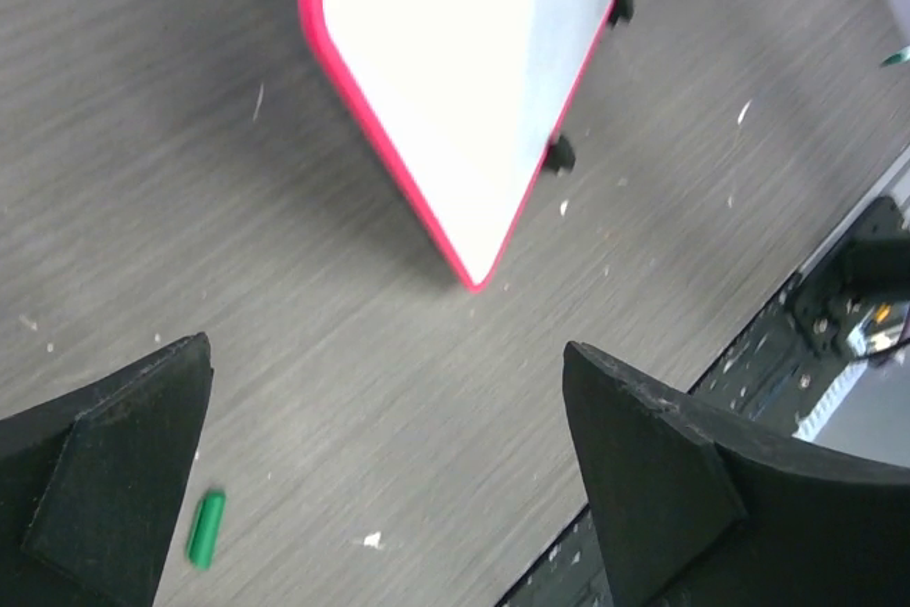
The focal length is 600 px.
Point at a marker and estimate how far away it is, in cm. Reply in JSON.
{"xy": [201, 548], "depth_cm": 34.4}
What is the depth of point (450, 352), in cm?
42.1
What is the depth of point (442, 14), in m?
0.241
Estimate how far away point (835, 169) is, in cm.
59.6
